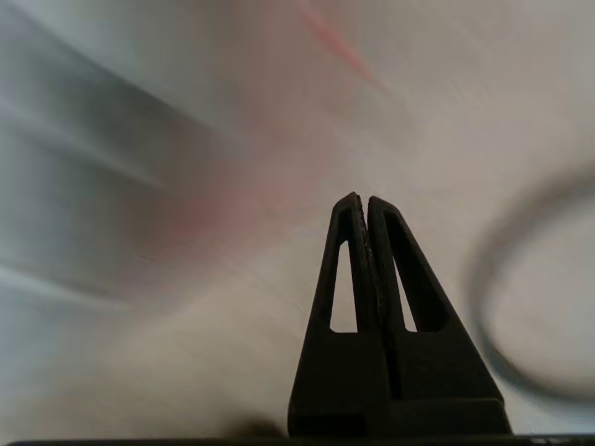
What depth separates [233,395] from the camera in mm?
506

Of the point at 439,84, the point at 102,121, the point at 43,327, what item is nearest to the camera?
the point at 439,84

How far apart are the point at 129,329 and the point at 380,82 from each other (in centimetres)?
40.3

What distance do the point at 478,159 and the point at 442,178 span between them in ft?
0.100

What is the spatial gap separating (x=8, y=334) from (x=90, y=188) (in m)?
0.298

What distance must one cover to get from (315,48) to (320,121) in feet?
0.175

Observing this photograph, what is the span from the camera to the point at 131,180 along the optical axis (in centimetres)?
39.3

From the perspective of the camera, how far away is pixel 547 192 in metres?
0.297

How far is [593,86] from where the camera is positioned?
0.257 metres

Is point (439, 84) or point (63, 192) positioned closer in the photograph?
point (439, 84)

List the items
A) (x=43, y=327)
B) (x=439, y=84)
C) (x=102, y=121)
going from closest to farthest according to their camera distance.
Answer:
1. (x=439, y=84)
2. (x=102, y=121)
3. (x=43, y=327)

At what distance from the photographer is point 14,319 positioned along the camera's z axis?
1.786 ft

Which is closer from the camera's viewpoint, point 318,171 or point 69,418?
point 318,171

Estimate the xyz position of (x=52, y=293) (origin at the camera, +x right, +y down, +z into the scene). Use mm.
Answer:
(-287, 83, 500)

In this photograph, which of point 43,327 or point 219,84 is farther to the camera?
point 43,327

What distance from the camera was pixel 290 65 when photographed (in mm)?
307

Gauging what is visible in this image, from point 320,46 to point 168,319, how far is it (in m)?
0.339

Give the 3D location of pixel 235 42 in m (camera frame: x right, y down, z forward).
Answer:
(-0.047, -0.137, 0.311)

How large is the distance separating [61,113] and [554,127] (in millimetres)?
411

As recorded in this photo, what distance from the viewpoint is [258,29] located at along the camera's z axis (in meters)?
0.302

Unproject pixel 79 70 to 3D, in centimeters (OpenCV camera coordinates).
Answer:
(-18.3, -12.9, 35.6)

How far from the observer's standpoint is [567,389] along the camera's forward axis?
378 mm

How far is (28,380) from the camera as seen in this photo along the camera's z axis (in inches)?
23.83
